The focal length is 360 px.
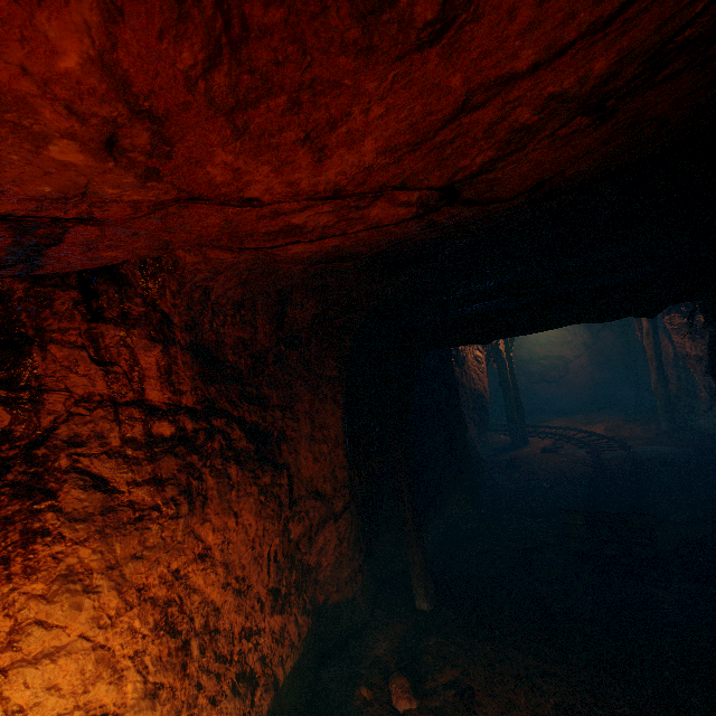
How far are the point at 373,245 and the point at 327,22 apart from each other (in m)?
1.68

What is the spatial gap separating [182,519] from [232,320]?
68.8 inches

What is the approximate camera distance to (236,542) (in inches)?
131

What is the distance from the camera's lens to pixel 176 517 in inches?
110

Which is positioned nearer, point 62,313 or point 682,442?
point 62,313

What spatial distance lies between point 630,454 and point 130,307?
1091 cm

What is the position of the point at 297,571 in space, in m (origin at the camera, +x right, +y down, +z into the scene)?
(-0.71, 2.50, 4.19)

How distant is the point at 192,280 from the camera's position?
8.24 ft

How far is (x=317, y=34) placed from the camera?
851 mm

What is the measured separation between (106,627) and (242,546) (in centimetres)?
117

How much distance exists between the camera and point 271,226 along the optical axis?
1.83m

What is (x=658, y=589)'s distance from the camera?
482 cm

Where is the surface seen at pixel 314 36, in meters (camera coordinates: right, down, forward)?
(-0.10, -0.77, 0.86)

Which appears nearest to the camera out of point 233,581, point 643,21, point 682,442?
point 643,21

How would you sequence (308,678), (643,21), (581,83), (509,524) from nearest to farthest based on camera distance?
1. (643,21)
2. (581,83)
3. (308,678)
4. (509,524)

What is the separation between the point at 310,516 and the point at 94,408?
276cm

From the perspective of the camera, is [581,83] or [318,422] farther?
[318,422]

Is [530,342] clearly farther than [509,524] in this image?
Yes

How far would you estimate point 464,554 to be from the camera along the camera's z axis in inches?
249

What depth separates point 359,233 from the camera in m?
2.06

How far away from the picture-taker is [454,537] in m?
6.81

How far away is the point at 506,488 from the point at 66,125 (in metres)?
9.37

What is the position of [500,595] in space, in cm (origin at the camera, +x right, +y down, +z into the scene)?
(200, 334, 502)
